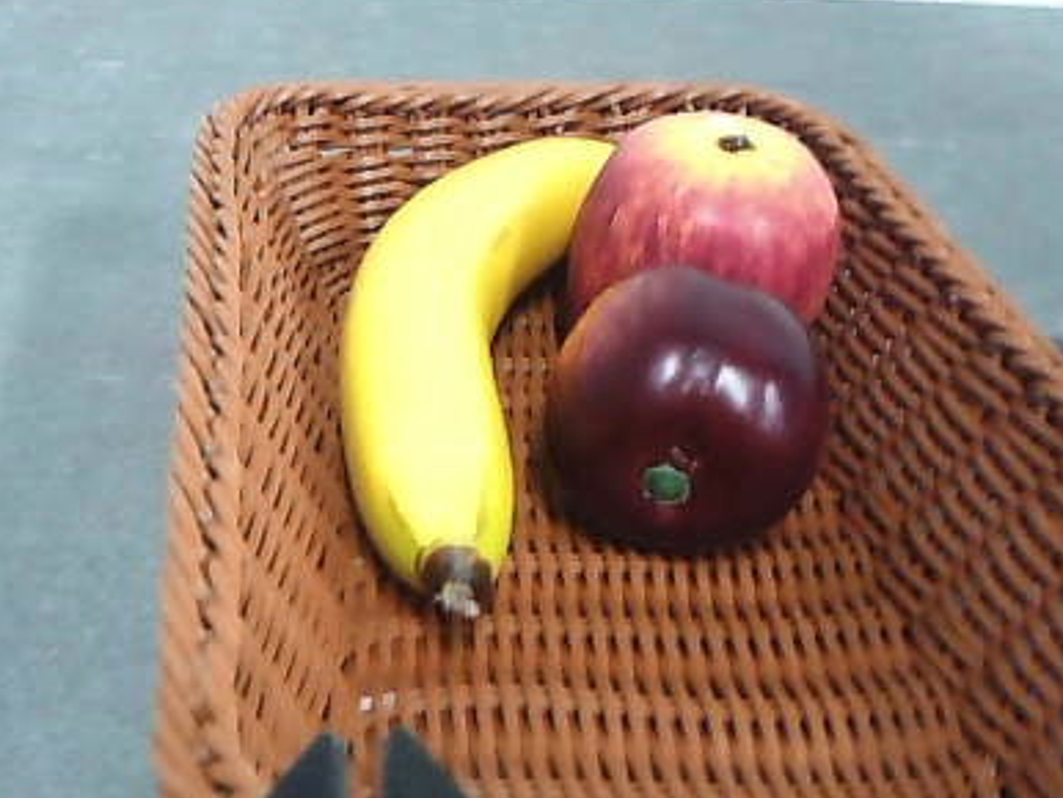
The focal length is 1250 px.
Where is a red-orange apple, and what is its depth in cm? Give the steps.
Location: (709, 207)
Edge pixels: (582, 206), (838, 222)
Span in pixels = sqrt((838 - 582)^2 + (222 - 206)^2) = 256 px
True span: about 6.5 cm
Depth = focal length * true span / span in pixels = 1250 * 6.5 / 256 = 31.7 cm
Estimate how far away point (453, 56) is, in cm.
59.2
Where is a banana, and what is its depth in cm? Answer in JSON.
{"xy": [441, 359], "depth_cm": 28.8}
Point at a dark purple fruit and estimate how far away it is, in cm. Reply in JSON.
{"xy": [684, 405], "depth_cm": 27.0}
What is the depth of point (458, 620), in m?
0.28
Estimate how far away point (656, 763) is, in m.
0.25
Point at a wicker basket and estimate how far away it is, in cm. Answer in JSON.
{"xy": [290, 606], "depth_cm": 24.3}
